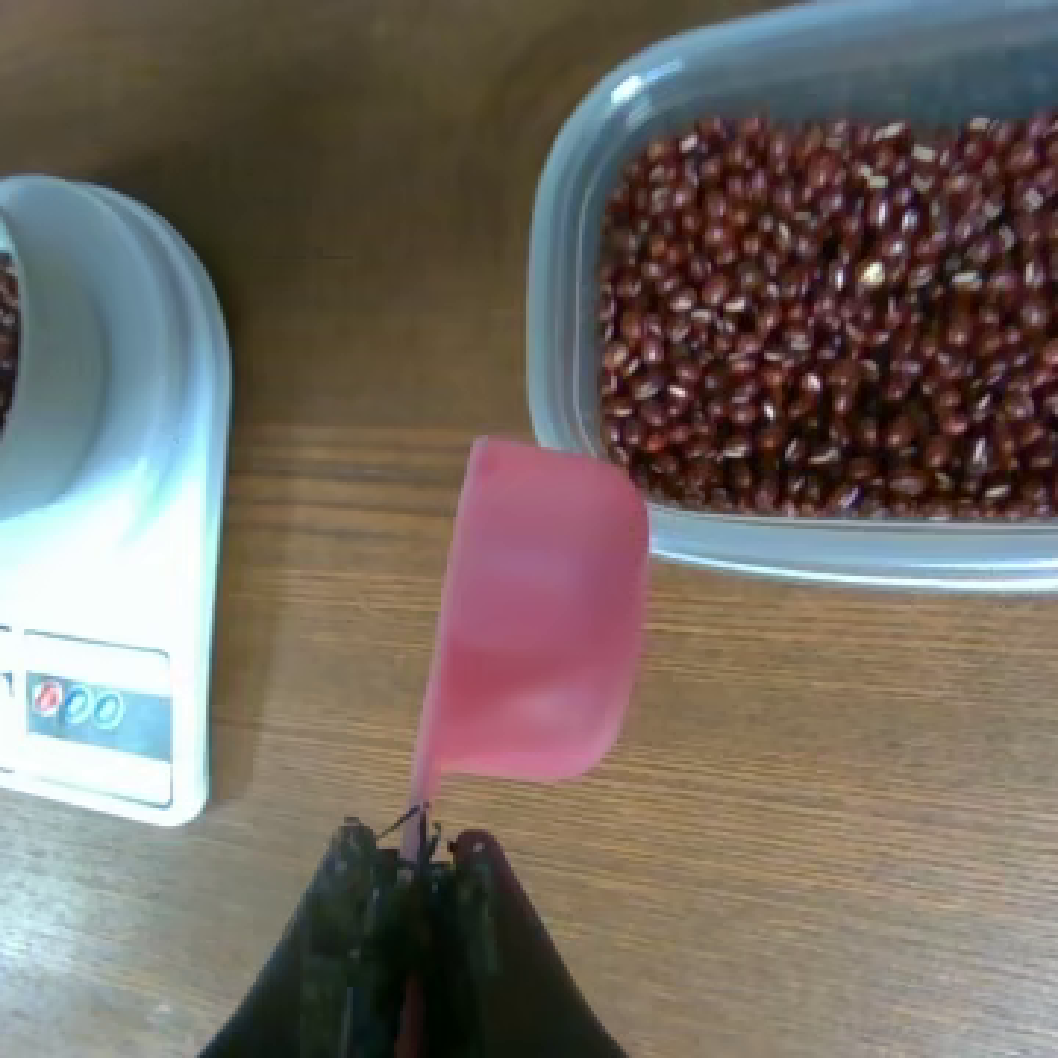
Query: After a vertical flip (top swapped with bottom), which half of the image would the part of the scale at (45,612) be in, left or right?
Result: left
Query: Splitting the photo down the middle, which half would be wrong to throw away if the part of the scale at (45,612) is needed, right or left?
Result: left
